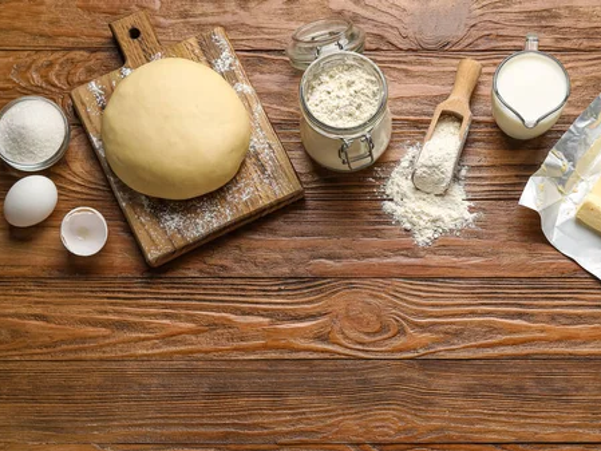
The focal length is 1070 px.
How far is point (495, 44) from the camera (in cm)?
104.0
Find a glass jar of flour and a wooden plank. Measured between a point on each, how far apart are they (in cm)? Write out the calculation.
Glass jar of flour: at (340, 97), depth ≈ 97.1 cm
Wooden plank: at (218, 205), depth ≈ 99.7 cm
Offset in the image plane ≈ 15.0 cm
Depth offset = 99.7 - 97.1 = 2.6 cm
Total distance = √(offset in the image plane² + depth offset²) = √(15.0² + 2.6²) = 15.2 cm
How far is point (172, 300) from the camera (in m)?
1.01
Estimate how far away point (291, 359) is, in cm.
100.3
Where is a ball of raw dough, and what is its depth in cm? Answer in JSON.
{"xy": [176, 130], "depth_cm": 95.6}
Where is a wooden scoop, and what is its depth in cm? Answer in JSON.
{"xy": [457, 111], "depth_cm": 99.8}
